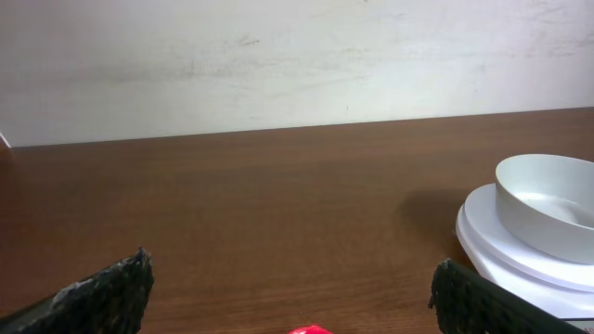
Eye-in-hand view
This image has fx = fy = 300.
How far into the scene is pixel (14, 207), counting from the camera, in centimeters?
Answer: 42.9
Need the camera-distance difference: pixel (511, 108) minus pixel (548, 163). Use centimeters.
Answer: 32.1
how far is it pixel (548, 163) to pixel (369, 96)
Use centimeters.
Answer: 34.4
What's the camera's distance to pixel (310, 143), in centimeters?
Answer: 55.9
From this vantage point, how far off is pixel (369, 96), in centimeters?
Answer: 60.3
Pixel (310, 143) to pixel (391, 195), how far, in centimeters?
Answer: 20.0
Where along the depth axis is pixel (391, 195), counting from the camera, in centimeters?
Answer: 40.9
